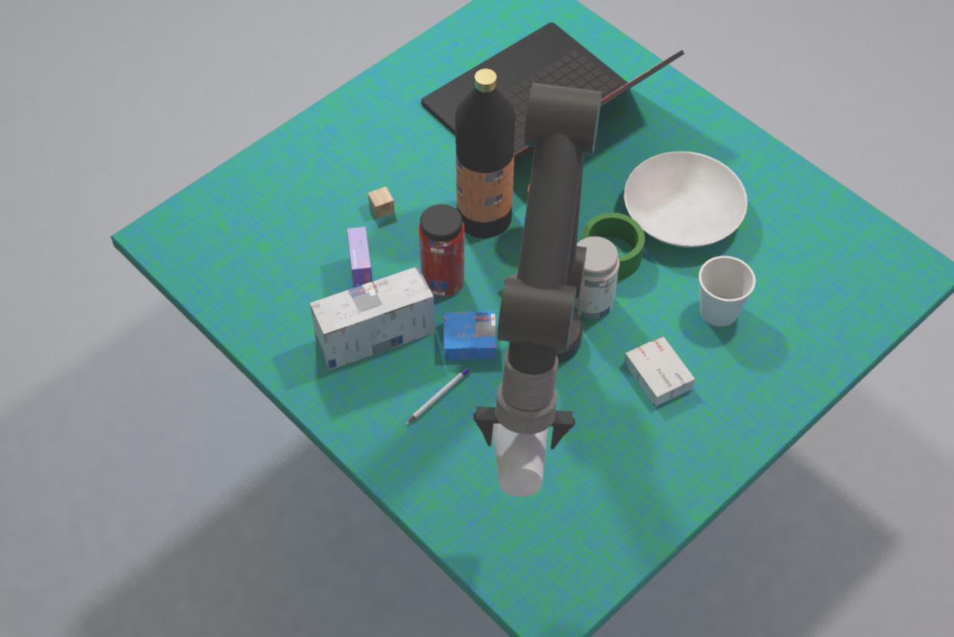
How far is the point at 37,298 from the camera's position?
2.905 m

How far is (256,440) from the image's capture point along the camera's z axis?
270.9 centimetres

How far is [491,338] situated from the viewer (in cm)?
203.4

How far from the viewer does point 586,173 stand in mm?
2256

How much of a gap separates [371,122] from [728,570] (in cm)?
104.7

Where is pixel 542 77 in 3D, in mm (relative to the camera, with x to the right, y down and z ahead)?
(113, -412, 2363)

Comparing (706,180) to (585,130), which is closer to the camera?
(585,130)

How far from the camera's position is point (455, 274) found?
2.069m

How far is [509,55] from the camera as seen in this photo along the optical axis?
239.4 cm

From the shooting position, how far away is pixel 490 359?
2.047 metres

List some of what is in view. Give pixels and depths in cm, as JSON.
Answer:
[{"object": "box", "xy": [373, 318], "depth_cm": 197.8}, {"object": "cup", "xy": [724, 289], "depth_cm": 209.9}]

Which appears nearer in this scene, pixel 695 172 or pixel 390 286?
pixel 390 286

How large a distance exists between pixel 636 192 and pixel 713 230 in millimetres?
137

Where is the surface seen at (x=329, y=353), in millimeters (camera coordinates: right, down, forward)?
(-214, 51, 2002)

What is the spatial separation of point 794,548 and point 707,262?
77.8cm

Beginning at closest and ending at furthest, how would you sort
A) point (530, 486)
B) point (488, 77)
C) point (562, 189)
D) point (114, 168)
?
1. point (562, 189)
2. point (530, 486)
3. point (488, 77)
4. point (114, 168)

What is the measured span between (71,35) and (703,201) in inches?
72.24

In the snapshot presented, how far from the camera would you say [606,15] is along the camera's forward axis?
3401 millimetres
